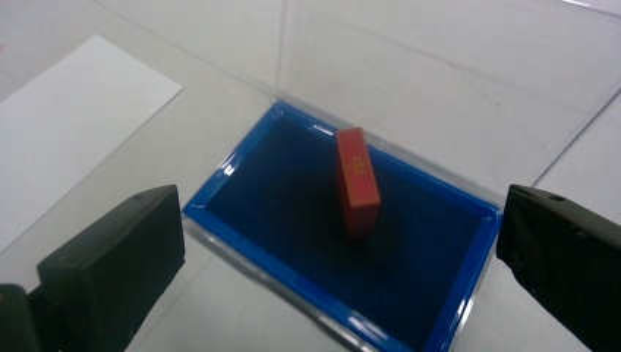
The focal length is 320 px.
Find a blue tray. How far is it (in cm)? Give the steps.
Position in the image: (391, 283)
Edges: (219, 168), (470, 294)
Apparent size = √((470 - 219)² + (294 - 168)²) = 281 px
Physical size ≈ 13.1 cm
Depth = focal length · physical size / apparent size = 320 · 13.1 / 281 = 14.9 cm
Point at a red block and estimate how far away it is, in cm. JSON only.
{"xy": [359, 192], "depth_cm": 11.1}
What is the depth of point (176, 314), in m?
0.152
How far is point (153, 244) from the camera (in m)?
0.076
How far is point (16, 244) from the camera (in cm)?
17.6
